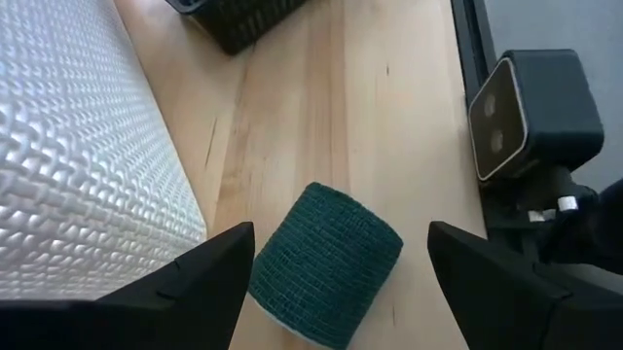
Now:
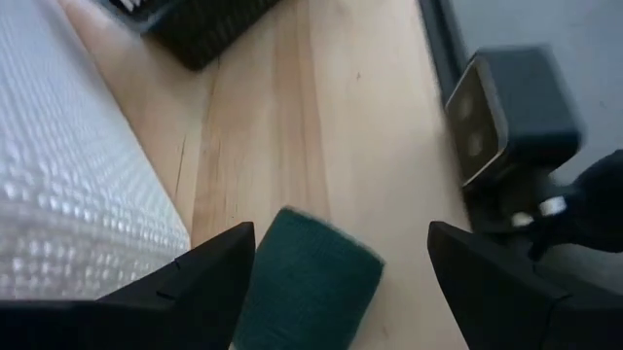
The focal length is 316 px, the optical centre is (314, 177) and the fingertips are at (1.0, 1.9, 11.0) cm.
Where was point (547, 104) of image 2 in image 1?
[571, 106]
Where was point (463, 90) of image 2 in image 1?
[489, 90]
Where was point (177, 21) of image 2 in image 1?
[222, 7]
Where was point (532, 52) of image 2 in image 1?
[564, 54]
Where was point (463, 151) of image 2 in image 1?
[485, 147]
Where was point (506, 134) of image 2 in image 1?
[526, 132]
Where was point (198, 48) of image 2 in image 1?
[235, 33]
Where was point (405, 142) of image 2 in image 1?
[427, 137]
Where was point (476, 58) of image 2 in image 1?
[504, 60]
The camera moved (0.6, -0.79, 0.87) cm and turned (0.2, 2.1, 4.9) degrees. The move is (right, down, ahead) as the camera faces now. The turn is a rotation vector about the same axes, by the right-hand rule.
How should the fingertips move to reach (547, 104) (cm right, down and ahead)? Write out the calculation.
Same point in image 1: (571, 106)
Lens distortion: small
Without the rotation = (571, 106) rotated by (-0.2, -2.1, -4.9) degrees = (545, 89)
Parallax in y = 89 - 104 = -15 px
Pixels from centre = 89 - 177 = -88 px
Depth = (focal length × move down - pixels from centre × move ahead) / parallax = (316 × (-0.79) - (-88) × 0.87) / (-15) = (-249.64 - (-76.56)) / (-15) = -173.08 / (-15) = 11.5 cm
Right of the camera = (x - centre x) × depth / focal length = (547 - 314) × 11.5 / 316 = 8.5 cm
Down from the camera = (y - centre y) × depth / focal length = (104 - 177) × 11.5 / 316 = -2.7 cm
From the fingertips = (right, down, depth) - fingertips = (8.5, -2.7, 11.5) - (1.0, 1.9, 11.0) = (7.5, -4.6, 0.5) cm
Between the fingers? no
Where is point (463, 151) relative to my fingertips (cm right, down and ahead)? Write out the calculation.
Same point in image 1: (485, 147)
Lens distortion: small
Without the rotation = (485, 147) rotated by (-0.2, -2.1, -4.9) degrees = (467, 135)
Parallax in y = 135 - 151 = -16 px
Pixels from centre = 135 - 177 = -42 px
Depth = (focal length × move down - pixels from centre × move ahead) / parallax = (316 × (-0.79) - (-42) × 0.87) / (-16) = (-249.64 - (-36.54)) / (-16) = -213.1 / (-16) = 13.3 cm
Right of the camera = (x - centre x) × depth / focal length = (463 - 314) × 13.3 / 316 = 6.3 cm
Down from the camera = (y - centre y) × depth / focal length = (151 - 177) × 13.3 / 316 = -1.1 cm
From the fingertips = (right, down, depth) - fingertips = (6.3, -1.1, 13.3) - (1.0, 1.9, 11.0) = (5.3, -3.0, 2.3) cm
Between the fingers? no
